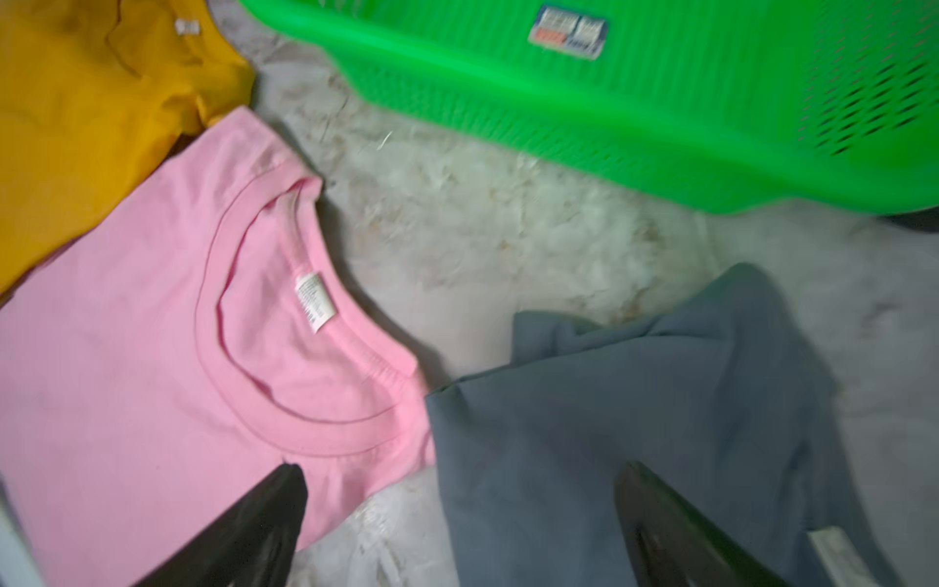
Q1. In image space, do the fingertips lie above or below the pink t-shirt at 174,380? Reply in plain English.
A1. In the photo, the fingertips are below the pink t-shirt at 174,380.

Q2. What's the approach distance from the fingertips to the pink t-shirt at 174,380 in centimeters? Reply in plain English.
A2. 11.0 cm in the pointing direction.

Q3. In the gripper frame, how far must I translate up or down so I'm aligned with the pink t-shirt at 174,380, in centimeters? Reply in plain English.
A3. The gripper should go 6.1 cm down.

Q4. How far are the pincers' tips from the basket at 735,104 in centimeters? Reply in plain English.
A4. About 29.7 cm straight-line.

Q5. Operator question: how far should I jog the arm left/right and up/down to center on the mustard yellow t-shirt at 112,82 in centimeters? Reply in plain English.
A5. Translate 26.8 cm left and 10.9 cm up.

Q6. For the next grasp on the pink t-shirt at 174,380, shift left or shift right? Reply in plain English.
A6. Left for the pink t-shirt at 174,380.

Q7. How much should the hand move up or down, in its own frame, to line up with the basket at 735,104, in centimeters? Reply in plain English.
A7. Go 9.5 cm up.

